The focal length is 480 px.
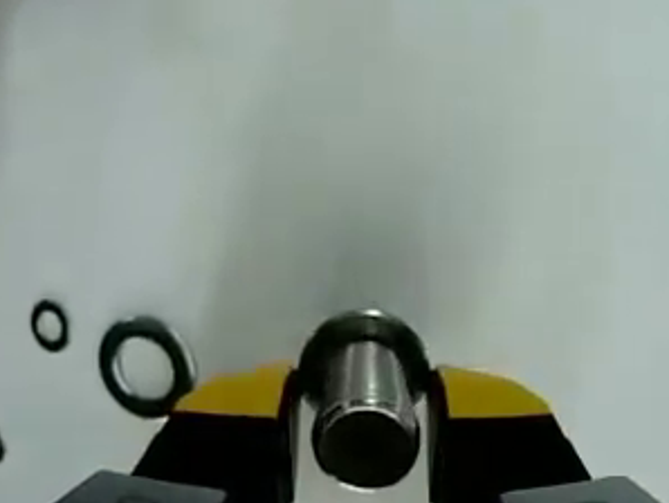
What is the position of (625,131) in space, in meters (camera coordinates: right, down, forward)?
(0.100, -0.037, 0.138)

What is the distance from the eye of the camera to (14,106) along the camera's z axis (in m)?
0.153

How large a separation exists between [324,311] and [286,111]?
0.064 meters

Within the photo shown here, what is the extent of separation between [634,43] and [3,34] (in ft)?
0.845

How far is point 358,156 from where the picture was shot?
0.473ft

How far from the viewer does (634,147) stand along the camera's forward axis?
138 millimetres

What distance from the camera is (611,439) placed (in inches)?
5.46

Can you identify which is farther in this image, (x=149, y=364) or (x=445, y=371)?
(x=149, y=364)

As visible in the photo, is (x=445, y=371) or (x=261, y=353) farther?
(x=261, y=353)

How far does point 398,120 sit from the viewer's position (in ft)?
0.470

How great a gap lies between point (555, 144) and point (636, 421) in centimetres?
10.3

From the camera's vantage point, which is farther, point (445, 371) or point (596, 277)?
point (596, 277)

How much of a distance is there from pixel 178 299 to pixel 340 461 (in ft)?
0.285

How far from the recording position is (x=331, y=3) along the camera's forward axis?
0.144 m

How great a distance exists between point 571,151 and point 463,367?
77 millimetres

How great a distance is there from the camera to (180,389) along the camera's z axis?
14.7cm

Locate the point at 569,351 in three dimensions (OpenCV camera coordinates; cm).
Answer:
(7.5, 3.5, 14.0)

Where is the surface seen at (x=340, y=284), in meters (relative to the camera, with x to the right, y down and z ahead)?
(0.002, 0.010, 0.145)

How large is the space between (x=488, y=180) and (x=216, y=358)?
0.334ft

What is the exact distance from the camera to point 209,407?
92mm

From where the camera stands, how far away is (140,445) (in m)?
0.149
